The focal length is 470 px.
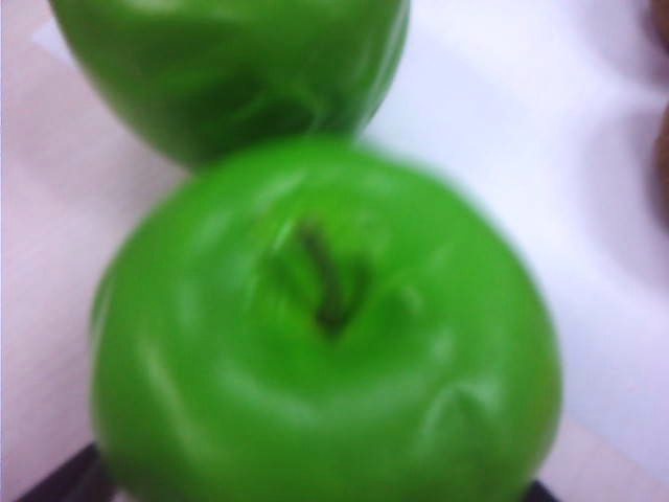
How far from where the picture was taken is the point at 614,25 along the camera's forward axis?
186mm

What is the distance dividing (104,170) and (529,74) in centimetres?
14.7

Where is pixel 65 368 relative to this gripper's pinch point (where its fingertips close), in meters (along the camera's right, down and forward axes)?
(-0.061, -0.008, 0.026)

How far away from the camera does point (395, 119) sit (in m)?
0.159

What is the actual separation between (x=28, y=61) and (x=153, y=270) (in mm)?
120

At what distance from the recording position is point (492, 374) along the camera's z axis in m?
0.073

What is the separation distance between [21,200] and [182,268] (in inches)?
3.56

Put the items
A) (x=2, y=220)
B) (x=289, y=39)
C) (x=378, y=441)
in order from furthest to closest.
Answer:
1. (x=2, y=220)
2. (x=289, y=39)
3. (x=378, y=441)

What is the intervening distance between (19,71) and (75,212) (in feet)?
0.175

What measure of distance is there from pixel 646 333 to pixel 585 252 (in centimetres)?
2.9

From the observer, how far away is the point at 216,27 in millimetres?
84

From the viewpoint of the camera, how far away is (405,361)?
7.2cm

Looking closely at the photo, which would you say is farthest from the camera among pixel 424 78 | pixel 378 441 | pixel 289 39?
pixel 424 78

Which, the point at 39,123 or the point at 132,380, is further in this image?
the point at 39,123

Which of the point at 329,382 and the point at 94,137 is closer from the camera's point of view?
the point at 329,382

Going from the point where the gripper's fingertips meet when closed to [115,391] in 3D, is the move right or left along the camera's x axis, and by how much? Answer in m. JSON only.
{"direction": "left", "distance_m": 0.023}

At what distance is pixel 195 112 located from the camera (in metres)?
0.095

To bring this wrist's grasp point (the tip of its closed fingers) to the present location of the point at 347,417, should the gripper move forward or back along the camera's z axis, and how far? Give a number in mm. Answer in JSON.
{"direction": "back", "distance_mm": 29}

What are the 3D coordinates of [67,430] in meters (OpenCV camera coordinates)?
(-0.068, 0.044, 0.117)

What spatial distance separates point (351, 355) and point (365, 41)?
62mm

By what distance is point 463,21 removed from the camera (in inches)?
6.97

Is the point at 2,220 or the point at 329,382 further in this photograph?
the point at 2,220

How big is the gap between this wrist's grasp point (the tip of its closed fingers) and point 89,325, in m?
0.066

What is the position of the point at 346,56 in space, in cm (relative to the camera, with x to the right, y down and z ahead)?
(0.1, -3.9, 9.5)

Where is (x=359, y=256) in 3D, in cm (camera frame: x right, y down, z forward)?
(0.3, 0.1, 8.0)

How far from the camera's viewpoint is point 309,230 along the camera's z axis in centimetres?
8.1

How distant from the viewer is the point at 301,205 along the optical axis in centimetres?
8.3
